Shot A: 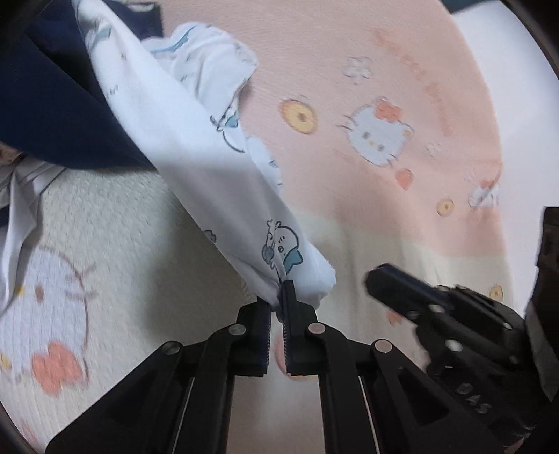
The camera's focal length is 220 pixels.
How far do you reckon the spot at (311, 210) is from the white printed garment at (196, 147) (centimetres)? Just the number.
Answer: 15.1
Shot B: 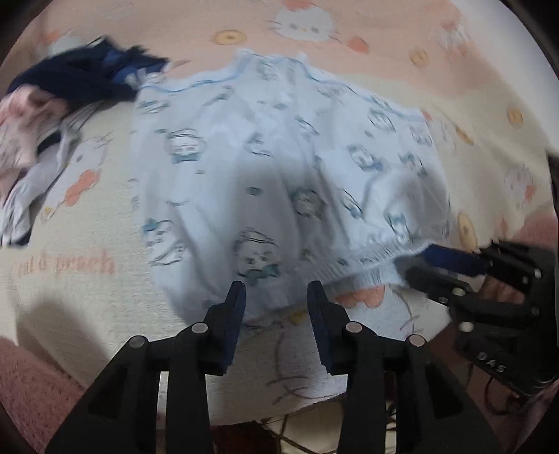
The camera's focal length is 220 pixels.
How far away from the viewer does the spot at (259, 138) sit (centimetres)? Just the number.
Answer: 19.4
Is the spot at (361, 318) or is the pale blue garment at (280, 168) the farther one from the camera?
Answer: pale blue garment at (280, 168)
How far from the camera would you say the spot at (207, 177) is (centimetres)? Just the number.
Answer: 17.0
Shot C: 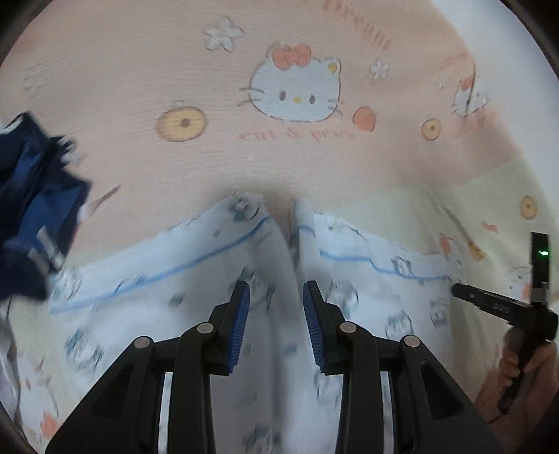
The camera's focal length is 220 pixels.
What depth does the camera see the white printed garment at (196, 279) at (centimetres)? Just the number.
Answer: 13.6
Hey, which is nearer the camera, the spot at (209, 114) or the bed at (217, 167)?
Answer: bed at (217, 167)
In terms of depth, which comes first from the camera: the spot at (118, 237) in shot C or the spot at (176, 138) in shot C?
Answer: spot at (118, 237) in shot C
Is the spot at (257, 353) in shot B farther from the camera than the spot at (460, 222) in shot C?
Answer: no
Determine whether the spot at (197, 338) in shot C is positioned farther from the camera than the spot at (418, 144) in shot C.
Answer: no
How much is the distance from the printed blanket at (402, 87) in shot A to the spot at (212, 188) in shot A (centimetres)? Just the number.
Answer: 38.3
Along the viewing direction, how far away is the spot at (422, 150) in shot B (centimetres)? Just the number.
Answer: 24.5
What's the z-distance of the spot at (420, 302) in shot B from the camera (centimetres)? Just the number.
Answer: 15.6
